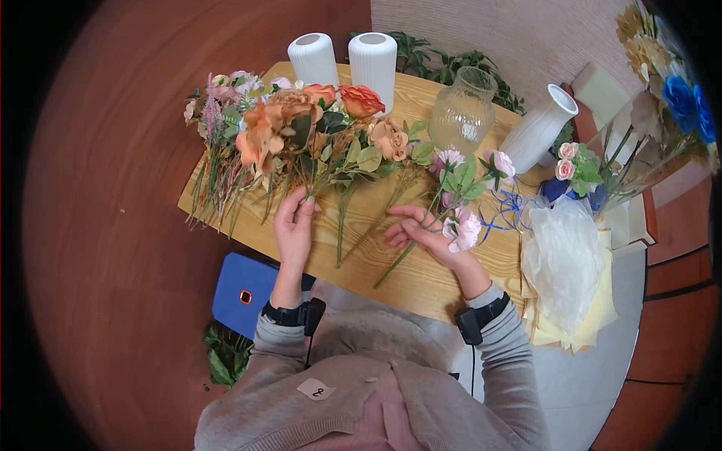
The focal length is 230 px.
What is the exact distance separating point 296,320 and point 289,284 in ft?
0.246

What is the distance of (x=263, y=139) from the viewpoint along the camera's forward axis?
0.648 feet

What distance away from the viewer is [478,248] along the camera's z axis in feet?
1.400

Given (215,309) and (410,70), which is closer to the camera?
(215,309)

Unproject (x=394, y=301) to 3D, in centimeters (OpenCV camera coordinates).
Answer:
(3.4, 13.4, 39.9)

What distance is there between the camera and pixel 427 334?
532 mm

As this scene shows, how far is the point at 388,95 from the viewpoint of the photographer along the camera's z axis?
460 mm

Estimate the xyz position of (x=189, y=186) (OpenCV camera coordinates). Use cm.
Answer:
(-52.9, -11.6, 48.8)

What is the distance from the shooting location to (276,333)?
32.8 centimetres

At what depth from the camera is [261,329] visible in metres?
0.331

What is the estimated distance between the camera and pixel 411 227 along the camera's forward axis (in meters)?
0.364

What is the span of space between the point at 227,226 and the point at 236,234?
3.9cm

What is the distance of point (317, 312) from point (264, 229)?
0.206m

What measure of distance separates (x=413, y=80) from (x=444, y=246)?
19.55 inches

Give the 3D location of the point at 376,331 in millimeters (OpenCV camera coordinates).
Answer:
(3, 266, 546)

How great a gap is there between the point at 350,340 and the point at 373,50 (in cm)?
59.0

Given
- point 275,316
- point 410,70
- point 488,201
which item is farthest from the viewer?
point 410,70

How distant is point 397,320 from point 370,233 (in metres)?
0.273

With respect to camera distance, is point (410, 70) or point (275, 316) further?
point (410, 70)

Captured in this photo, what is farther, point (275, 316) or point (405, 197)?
point (405, 197)

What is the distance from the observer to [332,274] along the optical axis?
0.413m

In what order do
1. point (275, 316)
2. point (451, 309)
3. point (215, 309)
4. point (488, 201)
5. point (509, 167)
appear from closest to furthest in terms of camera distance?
point (509, 167) → point (275, 316) → point (451, 309) → point (488, 201) → point (215, 309)

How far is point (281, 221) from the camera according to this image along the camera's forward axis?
1.067 ft
